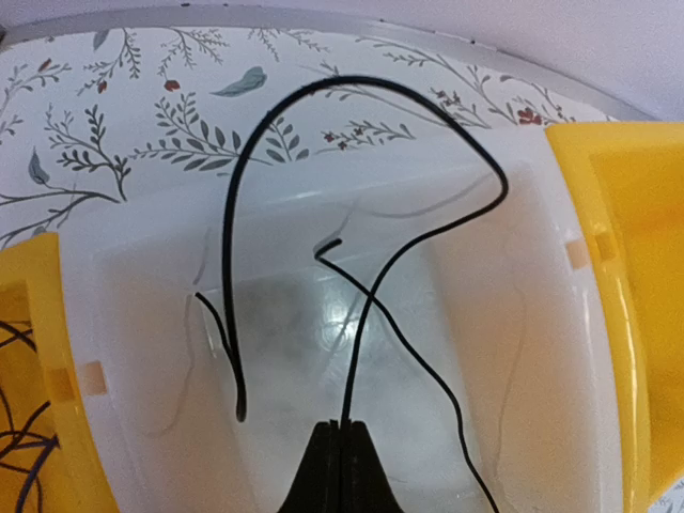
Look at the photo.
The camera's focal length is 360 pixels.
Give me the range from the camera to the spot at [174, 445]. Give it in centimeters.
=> about 7.8 centimeters
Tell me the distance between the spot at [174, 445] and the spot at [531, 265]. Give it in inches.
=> about 4.1 inches
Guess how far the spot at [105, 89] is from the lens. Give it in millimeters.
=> about 155 millimeters
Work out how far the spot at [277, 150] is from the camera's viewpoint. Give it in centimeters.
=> about 15.6 centimeters
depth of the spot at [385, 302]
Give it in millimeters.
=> about 144 millimeters
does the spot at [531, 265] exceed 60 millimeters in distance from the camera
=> yes
